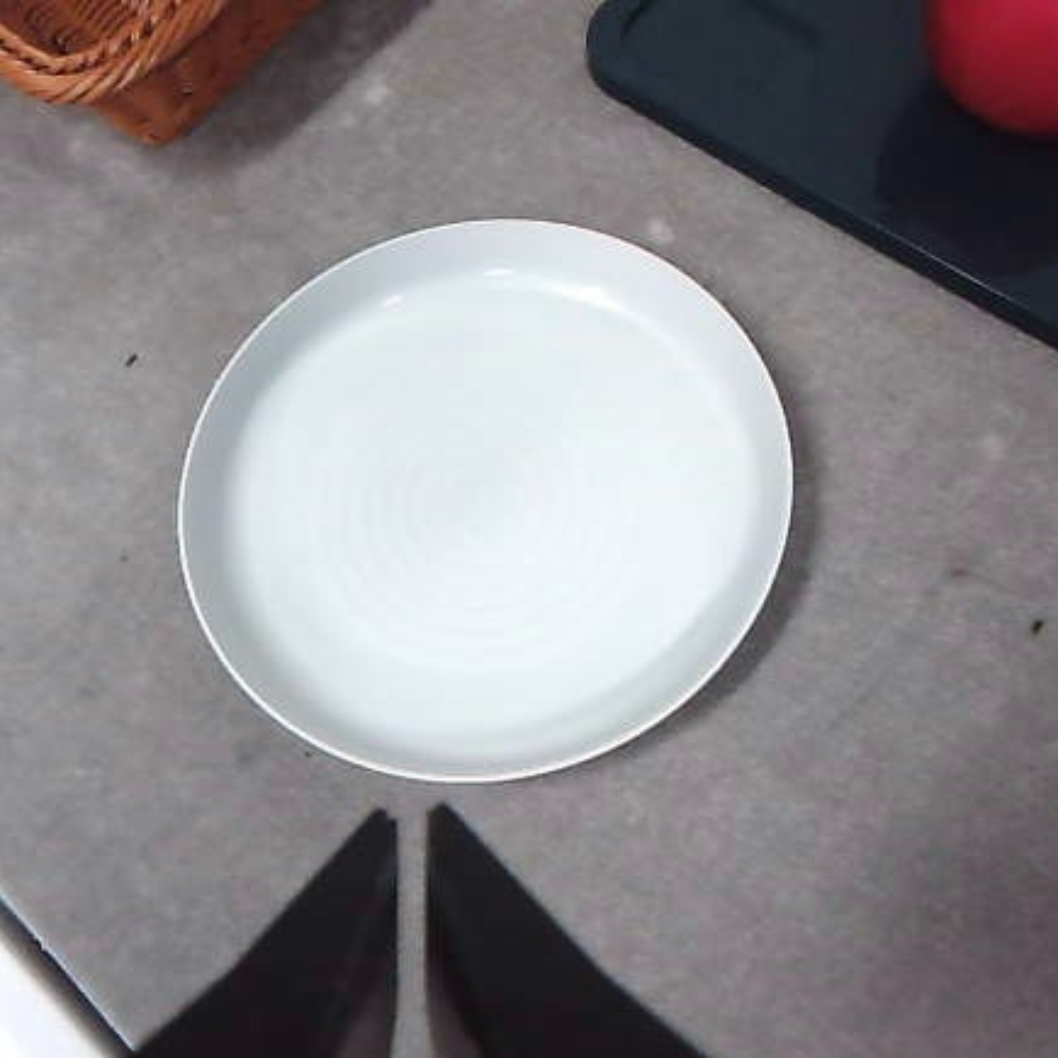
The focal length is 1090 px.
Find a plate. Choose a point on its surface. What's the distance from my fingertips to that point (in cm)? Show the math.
Where the fingertips would meet: pixel (414, 843), depth ≈ 12.3 cm
Plate: pixel (487, 475), depth ≈ 34.7 cm
Ahead = object depth - fingertip depth = 34.7 - 12.3 = 22.4 cm
Right of the fingertips ≈ 2.5 cm
Down from the fingertips ≈ -6.3 cm
Straight-line distance = sqrt(ahead^2 + right^2 + down^2) = sqrt(22.4^2 + 2.5^2 + (-6.3)^2) = 23.4 cm
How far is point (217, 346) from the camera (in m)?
0.39
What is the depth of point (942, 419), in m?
0.33
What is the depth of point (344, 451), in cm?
35.9
